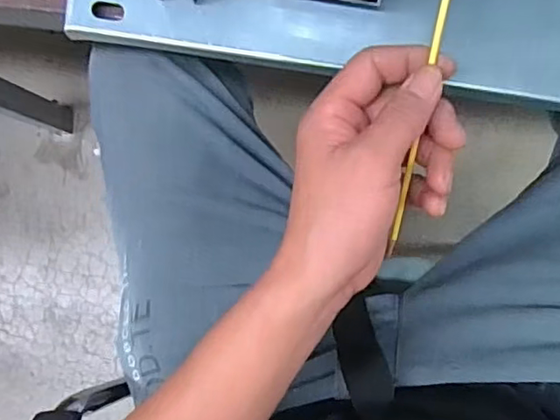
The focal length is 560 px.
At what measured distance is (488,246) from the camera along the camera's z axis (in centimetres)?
47.6

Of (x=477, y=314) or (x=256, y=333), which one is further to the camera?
(x=477, y=314)

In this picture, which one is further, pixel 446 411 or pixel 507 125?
pixel 507 125

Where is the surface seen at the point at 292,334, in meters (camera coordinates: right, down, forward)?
(0.007, 0.070, 0.301)

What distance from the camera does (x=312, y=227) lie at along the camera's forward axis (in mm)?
298

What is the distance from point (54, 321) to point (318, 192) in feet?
2.772

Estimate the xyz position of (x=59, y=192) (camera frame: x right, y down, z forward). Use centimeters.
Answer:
(-37.9, -2.1, 101.9)

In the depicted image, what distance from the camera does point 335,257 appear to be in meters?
0.290

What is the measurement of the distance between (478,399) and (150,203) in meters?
0.304

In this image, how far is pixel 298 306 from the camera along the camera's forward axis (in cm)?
29.5

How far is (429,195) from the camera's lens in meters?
0.321

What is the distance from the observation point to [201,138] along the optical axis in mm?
513

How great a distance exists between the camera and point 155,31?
1.200 feet

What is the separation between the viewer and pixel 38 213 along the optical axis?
1014mm

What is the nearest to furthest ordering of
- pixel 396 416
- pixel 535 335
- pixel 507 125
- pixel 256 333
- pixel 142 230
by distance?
pixel 256 333, pixel 396 416, pixel 535 335, pixel 142 230, pixel 507 125

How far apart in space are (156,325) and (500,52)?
315 mm

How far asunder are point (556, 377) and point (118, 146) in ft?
1.335

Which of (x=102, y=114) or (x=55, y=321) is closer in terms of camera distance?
(x=102, y=114)

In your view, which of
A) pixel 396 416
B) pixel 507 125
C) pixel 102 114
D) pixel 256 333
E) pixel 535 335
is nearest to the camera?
pixel 256 333

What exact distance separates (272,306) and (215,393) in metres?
0.058

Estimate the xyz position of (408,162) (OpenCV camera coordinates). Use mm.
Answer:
(77, -26, 341)

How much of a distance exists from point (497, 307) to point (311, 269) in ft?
0.680

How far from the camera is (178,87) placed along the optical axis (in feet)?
1.720
